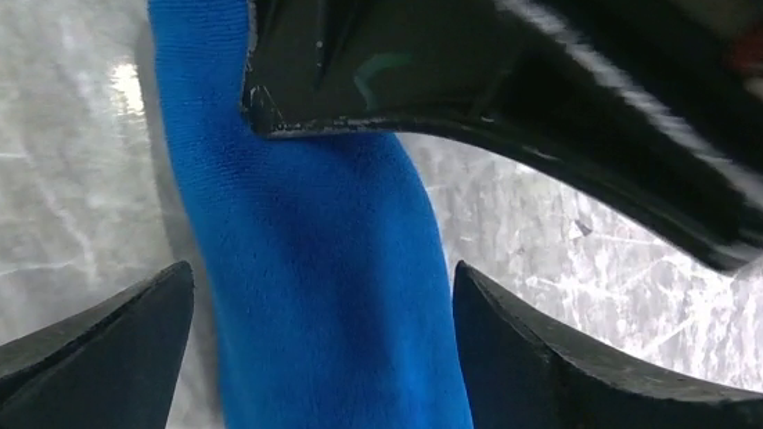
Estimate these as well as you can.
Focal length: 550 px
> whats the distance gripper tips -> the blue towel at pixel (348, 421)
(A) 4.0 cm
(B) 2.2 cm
A
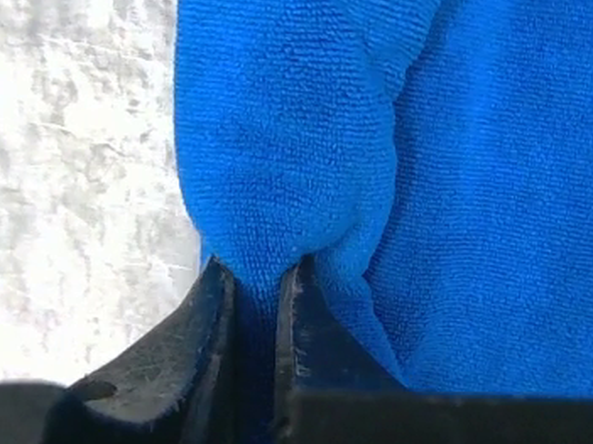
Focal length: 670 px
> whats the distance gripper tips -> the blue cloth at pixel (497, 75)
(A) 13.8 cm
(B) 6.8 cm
B
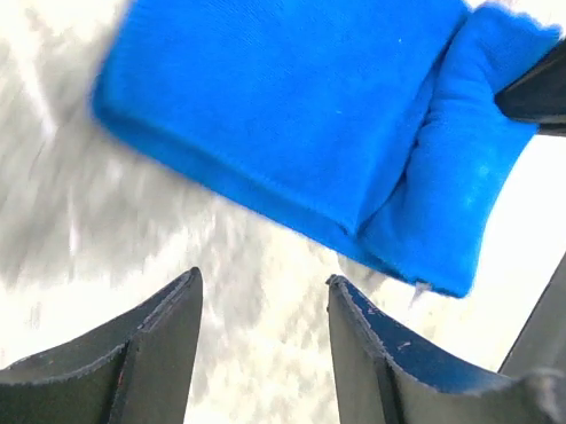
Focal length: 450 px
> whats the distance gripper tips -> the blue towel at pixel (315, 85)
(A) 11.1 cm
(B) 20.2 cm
A
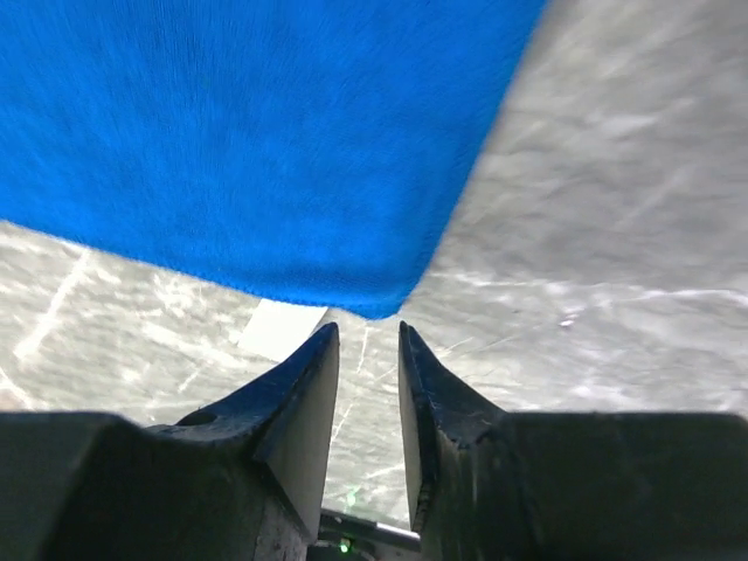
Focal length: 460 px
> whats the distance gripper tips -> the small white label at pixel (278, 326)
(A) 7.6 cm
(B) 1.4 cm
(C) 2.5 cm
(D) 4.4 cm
A
